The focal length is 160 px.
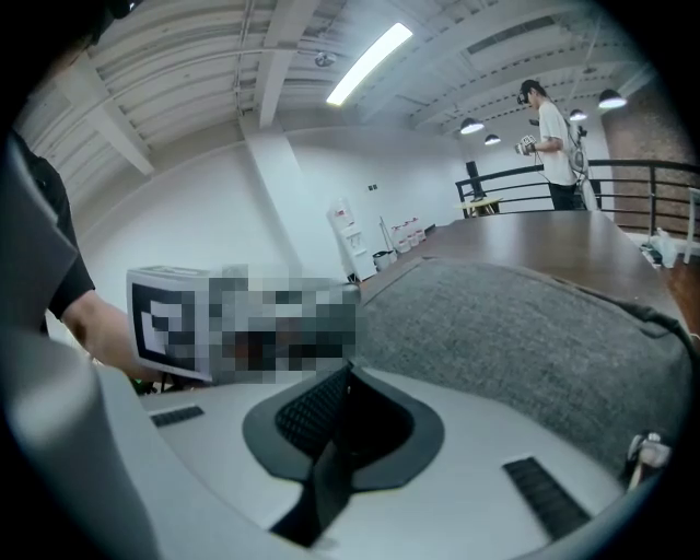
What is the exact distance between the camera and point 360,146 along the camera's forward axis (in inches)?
103.67

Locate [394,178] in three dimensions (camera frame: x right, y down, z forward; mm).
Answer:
(942, -2089, 3101)

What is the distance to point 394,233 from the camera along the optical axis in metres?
3.09

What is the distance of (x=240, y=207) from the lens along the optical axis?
193.1 centimetres

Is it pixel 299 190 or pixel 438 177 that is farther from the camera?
pixel 438 177

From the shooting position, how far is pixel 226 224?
74.24 inches

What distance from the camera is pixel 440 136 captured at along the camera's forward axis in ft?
12.05

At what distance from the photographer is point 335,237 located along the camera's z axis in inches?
98.07

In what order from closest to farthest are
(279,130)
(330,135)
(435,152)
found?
(279,130) → (330,135) → (435,152)

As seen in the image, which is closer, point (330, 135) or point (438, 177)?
point (330, 135)

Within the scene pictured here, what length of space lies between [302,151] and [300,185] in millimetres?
751

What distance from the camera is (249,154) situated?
6.008ft

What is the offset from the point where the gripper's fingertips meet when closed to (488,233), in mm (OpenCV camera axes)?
(625, -250, 485)

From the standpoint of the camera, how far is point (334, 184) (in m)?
2.54

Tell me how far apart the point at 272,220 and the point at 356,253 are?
4.403 ft

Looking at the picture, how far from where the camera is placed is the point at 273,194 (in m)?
1.93

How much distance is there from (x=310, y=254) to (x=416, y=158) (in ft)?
11.58

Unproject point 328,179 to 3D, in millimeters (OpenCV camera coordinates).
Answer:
(-350, -1632, 2493)

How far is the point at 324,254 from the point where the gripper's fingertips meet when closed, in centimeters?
239.2

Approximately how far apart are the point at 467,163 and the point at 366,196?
2.20 metres

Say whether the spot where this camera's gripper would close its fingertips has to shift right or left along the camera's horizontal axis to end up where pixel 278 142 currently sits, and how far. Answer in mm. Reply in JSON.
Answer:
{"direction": "left", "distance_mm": 987}

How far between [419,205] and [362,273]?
2.35m

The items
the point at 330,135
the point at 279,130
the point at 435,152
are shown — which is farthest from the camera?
the point at 435,152

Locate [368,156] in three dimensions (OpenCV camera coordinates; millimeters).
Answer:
(355, -2334, 2746)

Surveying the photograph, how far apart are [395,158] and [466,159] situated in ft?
11.13
